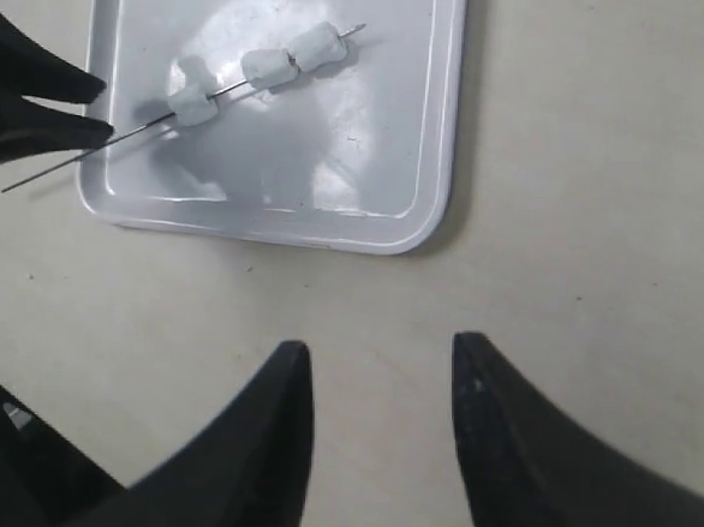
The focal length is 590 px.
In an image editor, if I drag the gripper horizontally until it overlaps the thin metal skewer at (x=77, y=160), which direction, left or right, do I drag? left
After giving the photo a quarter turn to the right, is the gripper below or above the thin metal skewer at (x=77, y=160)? below
